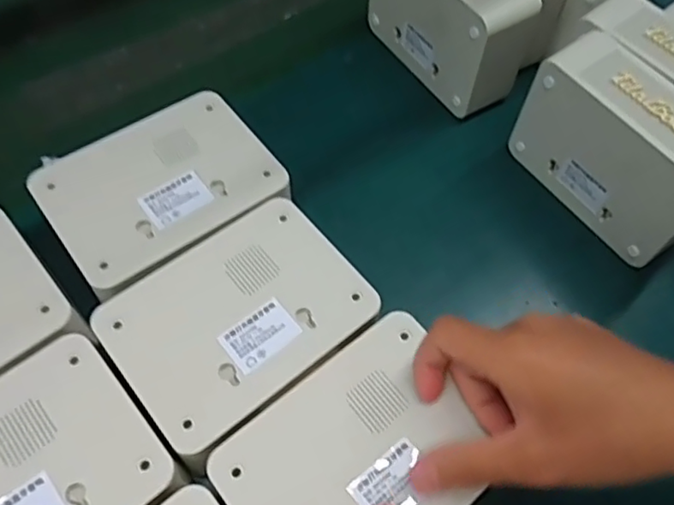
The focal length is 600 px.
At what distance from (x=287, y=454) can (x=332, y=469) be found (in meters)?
0.025

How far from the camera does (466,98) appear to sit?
1.550 ft

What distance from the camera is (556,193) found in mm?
456

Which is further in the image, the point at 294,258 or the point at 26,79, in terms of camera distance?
the point at 26,79

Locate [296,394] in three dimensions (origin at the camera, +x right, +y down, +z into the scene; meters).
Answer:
(-0.022, 0.077, 0.330)

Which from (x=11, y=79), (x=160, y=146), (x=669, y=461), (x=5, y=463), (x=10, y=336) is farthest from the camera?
(x=11, y=79)

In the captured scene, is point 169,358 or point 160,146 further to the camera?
point 160,146

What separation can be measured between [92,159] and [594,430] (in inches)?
13.10

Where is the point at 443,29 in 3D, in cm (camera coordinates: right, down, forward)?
(8.2, -17.1, 45.1)

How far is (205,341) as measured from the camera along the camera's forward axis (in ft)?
1.113

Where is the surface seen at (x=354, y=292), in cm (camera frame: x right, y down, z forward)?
(1.1, 2.4, 35.8)

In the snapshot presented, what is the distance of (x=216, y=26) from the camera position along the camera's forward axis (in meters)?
0.552

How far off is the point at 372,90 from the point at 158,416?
32.2 cm

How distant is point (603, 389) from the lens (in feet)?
0.856

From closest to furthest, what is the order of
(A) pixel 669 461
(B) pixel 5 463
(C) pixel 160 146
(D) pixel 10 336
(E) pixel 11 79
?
1. (A) pixel 669 461
2. (B) pixel 5 463
3. (D) pixel 10 336
4. (C) pixel 160 146
5. (E) pixel 11 79

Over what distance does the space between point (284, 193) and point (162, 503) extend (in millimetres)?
192

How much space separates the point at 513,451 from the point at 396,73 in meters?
0.350

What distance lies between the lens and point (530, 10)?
0.424 metres

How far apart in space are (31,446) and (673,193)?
0.390 m

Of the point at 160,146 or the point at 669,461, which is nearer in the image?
the point at 669,461

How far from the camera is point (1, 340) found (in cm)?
33.3

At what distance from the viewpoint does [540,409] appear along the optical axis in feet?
0.882

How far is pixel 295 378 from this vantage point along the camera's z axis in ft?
1.098
